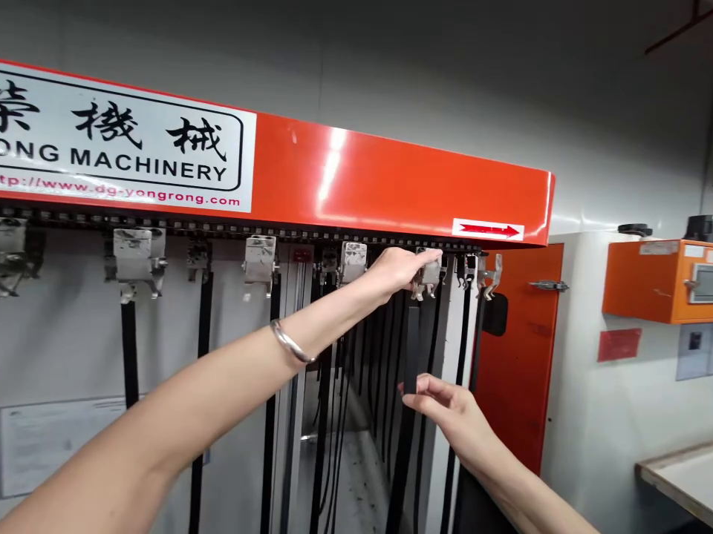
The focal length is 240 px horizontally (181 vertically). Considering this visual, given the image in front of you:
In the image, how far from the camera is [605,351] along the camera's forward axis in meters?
0.77

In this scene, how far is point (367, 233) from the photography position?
313mm

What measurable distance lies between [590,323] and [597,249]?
35.1cm

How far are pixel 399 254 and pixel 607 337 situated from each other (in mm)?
1022

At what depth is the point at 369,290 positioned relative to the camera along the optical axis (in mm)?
226

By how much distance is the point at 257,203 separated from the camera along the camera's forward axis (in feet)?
0.87

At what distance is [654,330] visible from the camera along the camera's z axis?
79.4cm

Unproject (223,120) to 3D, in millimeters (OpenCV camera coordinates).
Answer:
(-132, -195, 251)

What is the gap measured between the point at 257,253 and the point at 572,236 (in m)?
1.05

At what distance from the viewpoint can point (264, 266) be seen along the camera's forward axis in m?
0.26

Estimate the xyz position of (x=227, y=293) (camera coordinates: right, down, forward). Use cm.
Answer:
(-26.2, 7.3, 51.5)

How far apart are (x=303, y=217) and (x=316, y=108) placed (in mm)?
1705

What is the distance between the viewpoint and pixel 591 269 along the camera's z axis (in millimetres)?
767

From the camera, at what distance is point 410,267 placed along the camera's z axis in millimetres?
250

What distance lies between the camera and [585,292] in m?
0.77

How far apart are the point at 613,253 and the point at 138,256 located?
1176 millimetres

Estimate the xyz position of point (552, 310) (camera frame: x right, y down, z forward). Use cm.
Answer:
(76.6, 23.0, 87.0)
